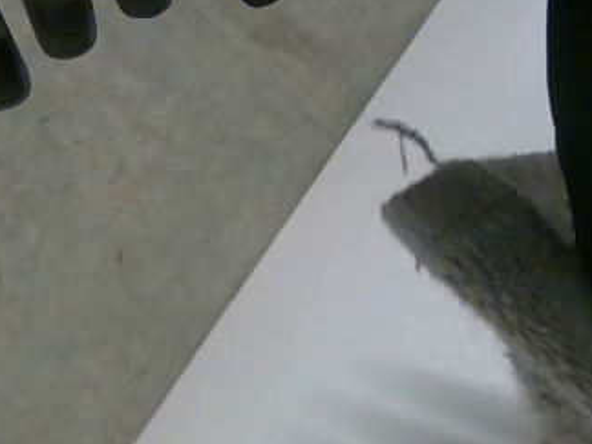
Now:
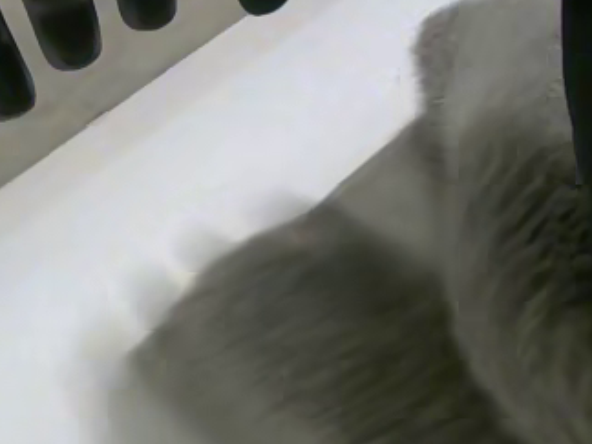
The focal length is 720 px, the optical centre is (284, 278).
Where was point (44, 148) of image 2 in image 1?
[153, 404]
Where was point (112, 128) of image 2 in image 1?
[213, 375]
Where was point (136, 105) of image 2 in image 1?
[224, 341]
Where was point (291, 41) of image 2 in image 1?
[353, 253]
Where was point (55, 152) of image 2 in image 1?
[166, 407]
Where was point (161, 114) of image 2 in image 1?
[257, 354]
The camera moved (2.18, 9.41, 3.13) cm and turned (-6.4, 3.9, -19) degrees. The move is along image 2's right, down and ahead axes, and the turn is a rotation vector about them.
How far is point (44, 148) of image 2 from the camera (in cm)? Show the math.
Match in image 1: (153, 404)
Lens distortion: small
Without the rotation = (153, 404) rotated by (6.4, -3.9, 19) degrees = (83, 267)
Disparity in y = 267 - 148 = 119 px
Pixels from centre = 267 - 278 = -11 px
Depth = (focal length × move down - pixels from centre × move ahead) / disparity = (720 × 9.41 - (-11) × 3.13) / 119 = (6775.2 - (-34.43)) / 119 = 6809.63 / 119 = 57.2 cm
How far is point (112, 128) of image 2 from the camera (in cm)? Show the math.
Match in image 1: (213, 375)
Lens distortion: small
Without the rotation = (213, 375) rotated by (6.4, -3.9, 19) degrees = (150, 260)
Disparity in y = 260 - 128 = 132 px
Pixels from centre = 260 - 278 = -18 px
Depth = (focal length × move down - pixels from centre × move ahead) / disparity = (720 × 9.41 - (-18) × 3.13) / 132 = (6775.2 - (-56.34)) / 132 = 6831.54 / 132 = 51.8 cm
